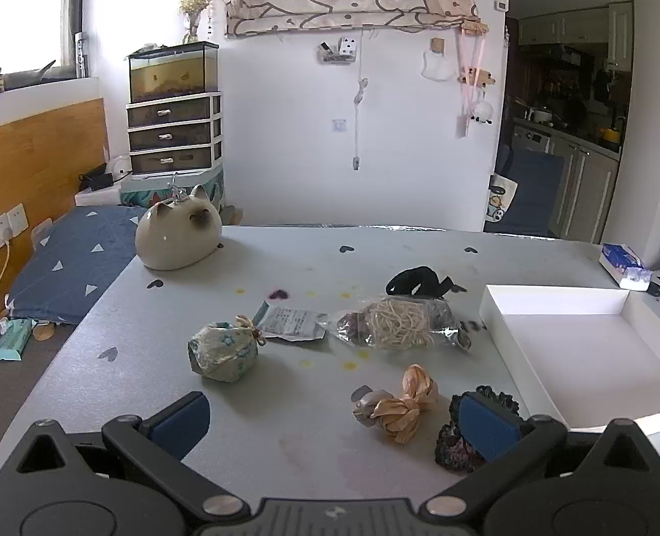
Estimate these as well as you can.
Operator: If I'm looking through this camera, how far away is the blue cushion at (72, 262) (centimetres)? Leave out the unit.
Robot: 87.2
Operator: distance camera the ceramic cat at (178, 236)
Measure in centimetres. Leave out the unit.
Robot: 62.2
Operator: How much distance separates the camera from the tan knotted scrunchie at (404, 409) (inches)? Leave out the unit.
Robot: 13.4
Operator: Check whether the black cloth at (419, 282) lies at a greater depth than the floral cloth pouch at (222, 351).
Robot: Yes.
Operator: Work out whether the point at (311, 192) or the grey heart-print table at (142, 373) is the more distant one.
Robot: point at (311, 192)
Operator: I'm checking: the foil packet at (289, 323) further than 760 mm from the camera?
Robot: No.
